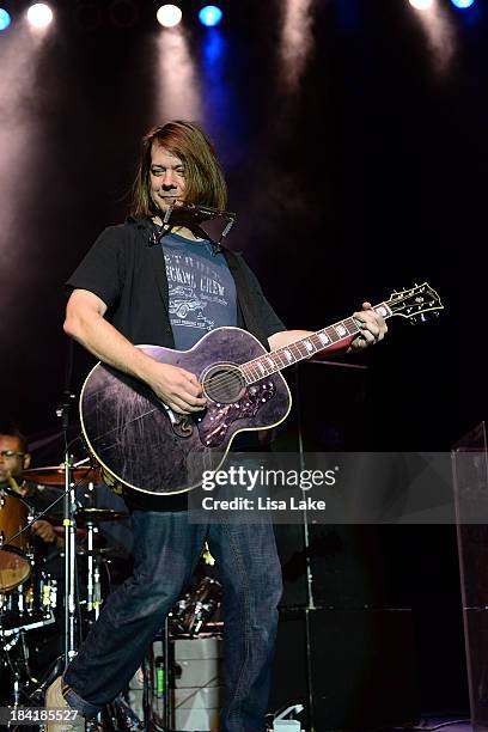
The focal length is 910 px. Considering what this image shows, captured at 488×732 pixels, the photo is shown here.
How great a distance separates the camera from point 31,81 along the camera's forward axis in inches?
273

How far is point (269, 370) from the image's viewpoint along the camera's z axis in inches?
122

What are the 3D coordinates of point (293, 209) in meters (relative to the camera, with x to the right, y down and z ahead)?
(0.38, -1.19, 6.97)

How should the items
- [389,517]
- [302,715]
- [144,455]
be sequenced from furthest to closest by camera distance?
[389,517], [302,715], [144,455]

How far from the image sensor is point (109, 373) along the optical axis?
9.60ft

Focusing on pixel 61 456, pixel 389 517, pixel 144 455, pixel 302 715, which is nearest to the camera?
pixel 144 455

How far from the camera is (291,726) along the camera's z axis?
4422 mm

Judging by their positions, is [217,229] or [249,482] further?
[217,229]

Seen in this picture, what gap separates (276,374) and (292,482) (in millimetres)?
2205

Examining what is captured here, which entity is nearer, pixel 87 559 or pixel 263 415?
pixel 263 415

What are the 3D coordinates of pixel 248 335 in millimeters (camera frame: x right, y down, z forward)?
(14, -105, 3141)

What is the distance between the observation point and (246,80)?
6996mm

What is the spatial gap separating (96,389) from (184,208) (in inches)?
30.5

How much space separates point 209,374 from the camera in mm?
2996

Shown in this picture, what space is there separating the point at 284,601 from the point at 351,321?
2.23 metres

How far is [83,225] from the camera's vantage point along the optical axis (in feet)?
22.8

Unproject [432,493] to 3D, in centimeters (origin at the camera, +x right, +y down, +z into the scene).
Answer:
(125, 84, 604)

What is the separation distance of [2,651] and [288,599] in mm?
1809

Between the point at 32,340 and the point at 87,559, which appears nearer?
the point at 87,559

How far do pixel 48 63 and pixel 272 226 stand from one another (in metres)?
2.12

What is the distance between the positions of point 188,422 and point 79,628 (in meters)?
2.46

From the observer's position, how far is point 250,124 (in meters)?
6.98

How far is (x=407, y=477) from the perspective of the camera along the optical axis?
6.00 metres
